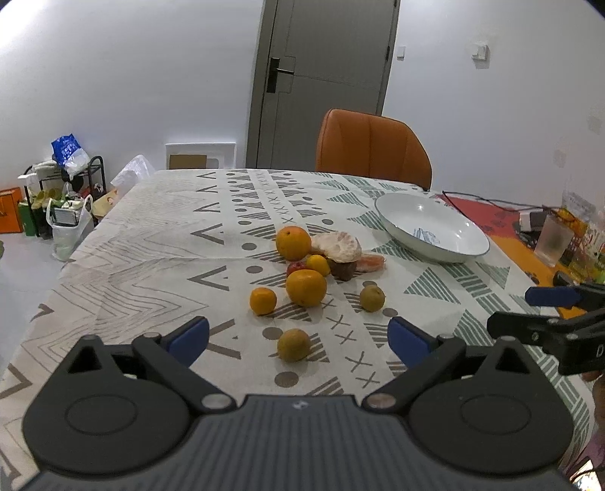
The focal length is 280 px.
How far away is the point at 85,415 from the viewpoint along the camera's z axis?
4.2cm

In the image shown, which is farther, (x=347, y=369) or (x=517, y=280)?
(x=517, y=280)

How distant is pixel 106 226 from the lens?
1.106 feet

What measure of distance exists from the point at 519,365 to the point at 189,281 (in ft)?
0.93

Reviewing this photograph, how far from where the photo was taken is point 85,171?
1.35 meters

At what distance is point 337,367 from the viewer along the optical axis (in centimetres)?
21.6

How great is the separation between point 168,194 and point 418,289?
0.43m

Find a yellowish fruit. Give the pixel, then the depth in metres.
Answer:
(294, 345), 0.212 metres

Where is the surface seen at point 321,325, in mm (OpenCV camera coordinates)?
(19, 67, 254)

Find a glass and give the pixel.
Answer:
(554,244)

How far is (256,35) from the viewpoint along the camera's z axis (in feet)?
4.30

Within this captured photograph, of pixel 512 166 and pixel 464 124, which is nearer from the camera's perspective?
pixel 512 166

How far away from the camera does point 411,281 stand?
1.085 ft

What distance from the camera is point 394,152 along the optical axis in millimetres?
948

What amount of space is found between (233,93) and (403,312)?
1.68 metres

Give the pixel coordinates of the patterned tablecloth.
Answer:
(151, 264)

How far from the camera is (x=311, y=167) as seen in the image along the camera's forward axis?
6.125ft

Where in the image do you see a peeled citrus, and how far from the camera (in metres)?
[340, 247], 0.310 metres

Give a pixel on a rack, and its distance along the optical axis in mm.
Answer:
[64, 189], 1325 mm

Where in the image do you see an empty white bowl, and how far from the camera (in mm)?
(431, 232), 456 mm

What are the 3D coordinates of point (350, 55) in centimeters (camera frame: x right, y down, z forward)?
(33.0, -128.8, 148.6)

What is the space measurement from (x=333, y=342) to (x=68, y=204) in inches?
68.42

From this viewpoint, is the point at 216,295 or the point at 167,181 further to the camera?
the point at 167,181
